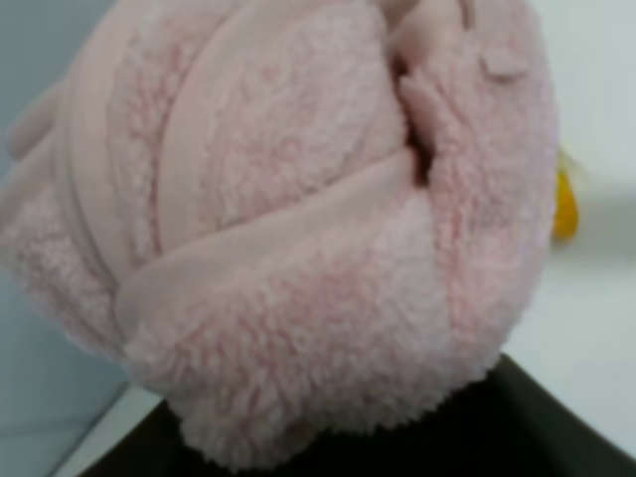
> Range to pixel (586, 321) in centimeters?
Approx. 40.7 centimeters
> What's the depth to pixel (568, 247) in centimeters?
Approx. 42.1 centimeters
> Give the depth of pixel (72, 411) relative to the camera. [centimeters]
Approx. 45.7 centimeters
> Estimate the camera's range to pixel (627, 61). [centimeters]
Approx. 44.7 centimeters
